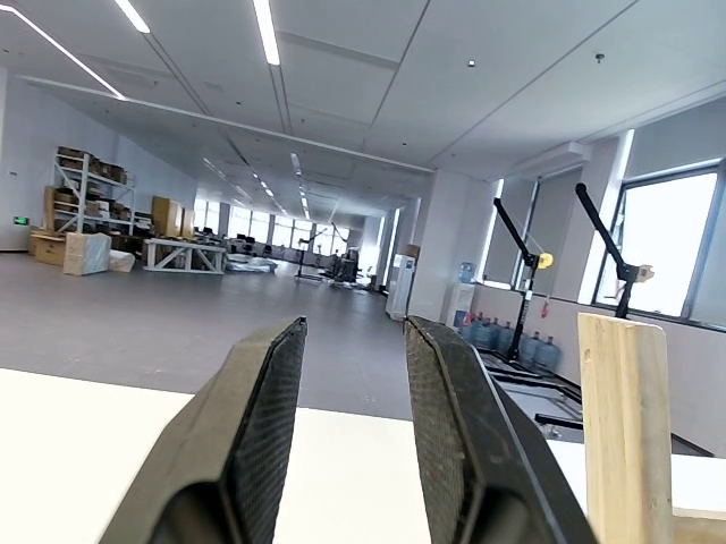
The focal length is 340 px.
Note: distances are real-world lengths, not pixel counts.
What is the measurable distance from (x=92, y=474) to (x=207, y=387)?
0.371 metres

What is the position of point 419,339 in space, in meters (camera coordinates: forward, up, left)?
(0.082, -0.010, -0.014)

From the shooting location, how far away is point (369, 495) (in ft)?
1.189

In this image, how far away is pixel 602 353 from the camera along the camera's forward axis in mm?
176

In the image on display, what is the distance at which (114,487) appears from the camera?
0.312 metres

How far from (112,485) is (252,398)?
14.18 inches

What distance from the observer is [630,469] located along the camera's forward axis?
0.159m

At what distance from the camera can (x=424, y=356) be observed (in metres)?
0.078

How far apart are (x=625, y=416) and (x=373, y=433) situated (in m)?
0.372

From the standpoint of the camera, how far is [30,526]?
254mm

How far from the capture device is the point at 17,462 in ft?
1.029

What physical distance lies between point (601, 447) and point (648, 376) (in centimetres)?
4.4

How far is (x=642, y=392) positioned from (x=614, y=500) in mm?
56

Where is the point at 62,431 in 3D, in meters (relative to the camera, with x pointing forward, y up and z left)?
(0.372, -0.146, 0.325)

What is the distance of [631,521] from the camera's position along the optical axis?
6.18 inches

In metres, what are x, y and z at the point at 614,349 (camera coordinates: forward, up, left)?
(0.168, -0.026, -0.122)

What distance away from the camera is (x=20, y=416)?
37.9 centimetres

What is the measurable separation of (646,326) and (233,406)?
182 mm
